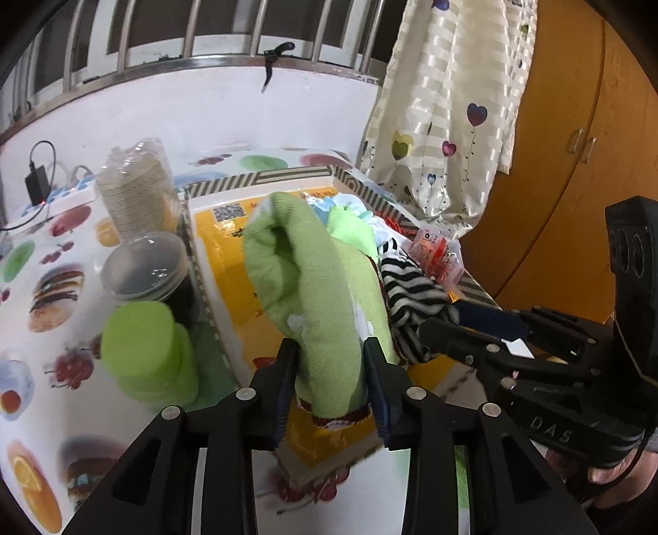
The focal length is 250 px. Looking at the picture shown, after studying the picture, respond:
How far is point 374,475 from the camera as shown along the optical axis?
127mm

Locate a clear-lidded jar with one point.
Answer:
(144, 267)

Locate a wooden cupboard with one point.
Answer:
(575, 164)

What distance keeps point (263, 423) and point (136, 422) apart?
5.16 inches

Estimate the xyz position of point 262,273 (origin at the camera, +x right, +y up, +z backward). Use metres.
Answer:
(-0.030, 0.003, -0.112)

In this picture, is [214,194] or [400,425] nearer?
[400,425]

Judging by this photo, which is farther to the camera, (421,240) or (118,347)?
(421,240)

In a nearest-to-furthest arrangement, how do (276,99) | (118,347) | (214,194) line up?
(118,347) → (214,194) → (276,99)

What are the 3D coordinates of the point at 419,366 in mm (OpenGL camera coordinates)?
(74, -70, -186)

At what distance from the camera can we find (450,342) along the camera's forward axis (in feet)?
0.402

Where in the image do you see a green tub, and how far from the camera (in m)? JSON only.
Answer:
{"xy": [144, 354], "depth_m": 0.099}

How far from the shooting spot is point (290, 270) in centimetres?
11.1

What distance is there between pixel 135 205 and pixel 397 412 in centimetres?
20.9

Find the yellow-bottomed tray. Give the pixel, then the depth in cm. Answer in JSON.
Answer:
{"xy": [230, 263], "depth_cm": 22.9}

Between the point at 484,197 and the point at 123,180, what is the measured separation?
74.0 centimetres

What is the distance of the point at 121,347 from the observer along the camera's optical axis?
0.315 feet

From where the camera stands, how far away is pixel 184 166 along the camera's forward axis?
0.379 metres

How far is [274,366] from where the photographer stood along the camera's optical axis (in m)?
0.094

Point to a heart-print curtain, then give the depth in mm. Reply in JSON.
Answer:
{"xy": [444, 103], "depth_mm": 497}

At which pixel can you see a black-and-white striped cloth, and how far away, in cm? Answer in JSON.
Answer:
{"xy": [411, 288], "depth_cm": 17.0}

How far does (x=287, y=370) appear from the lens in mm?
93

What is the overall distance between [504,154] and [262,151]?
77.6 centimetres

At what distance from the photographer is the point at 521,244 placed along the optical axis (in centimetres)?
69.8
